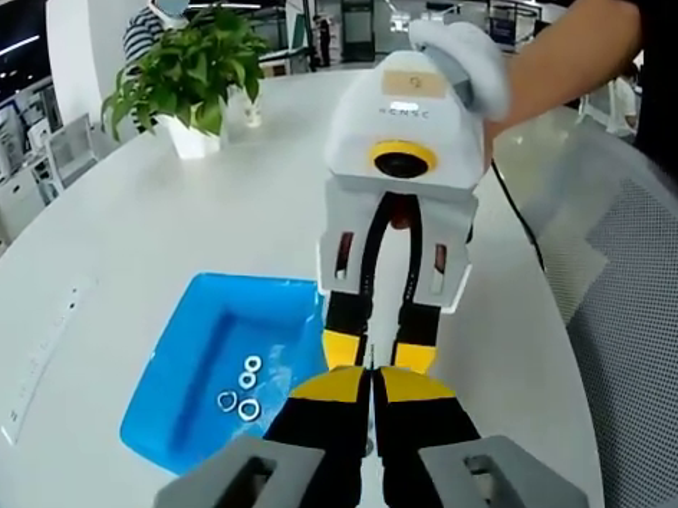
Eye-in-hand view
Query: Which object, pixel <342, 312> or pixel <206, 269>, has more distance to the camera?
(A) pixel <342, 312>
(B) pixel <206, 269>
Result: (B) pixel <206, 269>
Query: Give me the depth of pixel <387, 287>.
(A) 77 centimetres
(B) 125 centimetres
(C) 47 centimetres
(D) 29 centimetres
Result: (D) 29 centimetres
Query: how far apart pixel <387, 287> and pixel <466, 43>
(A) 36 centimetres
(B) 23 centimetres
Result: (B) 23 centimetres
